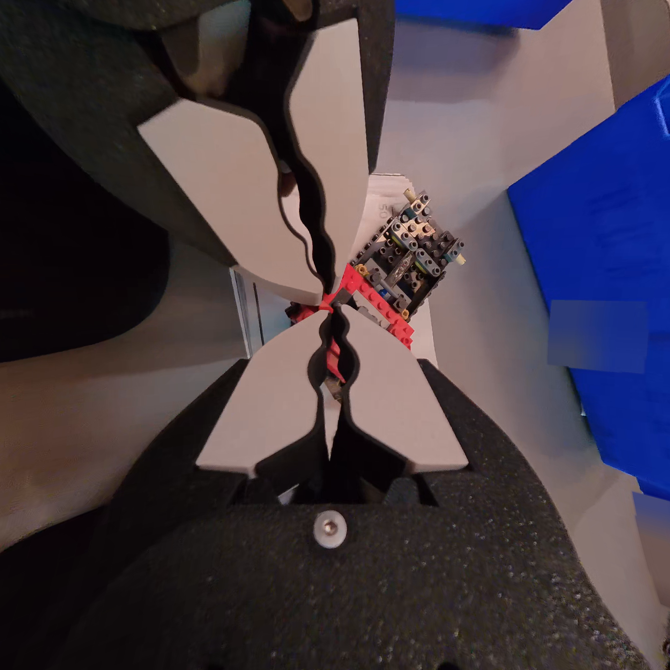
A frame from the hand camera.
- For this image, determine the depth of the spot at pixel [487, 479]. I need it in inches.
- 2.4 inches
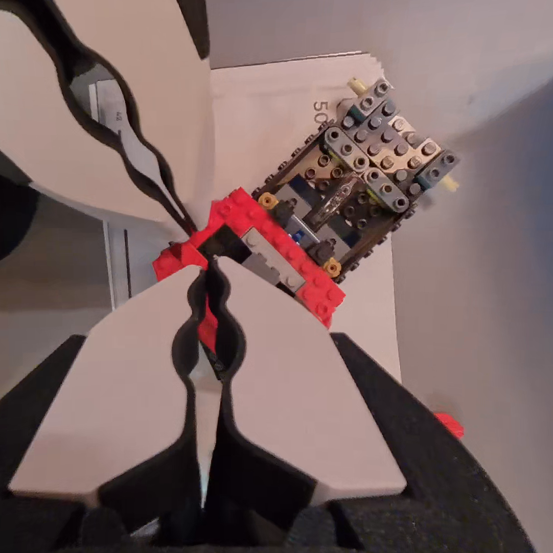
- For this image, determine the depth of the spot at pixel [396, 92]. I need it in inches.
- 7.9 inches
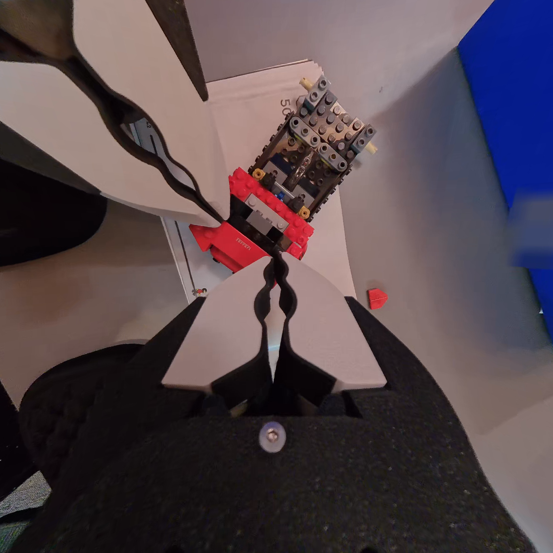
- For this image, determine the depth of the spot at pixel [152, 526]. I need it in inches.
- 1.5 inches
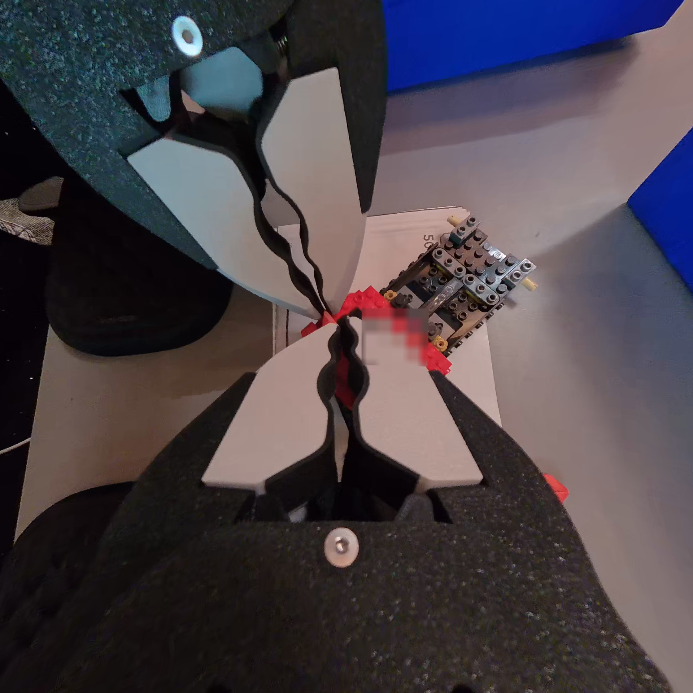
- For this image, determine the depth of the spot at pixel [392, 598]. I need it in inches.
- 1.7 inches
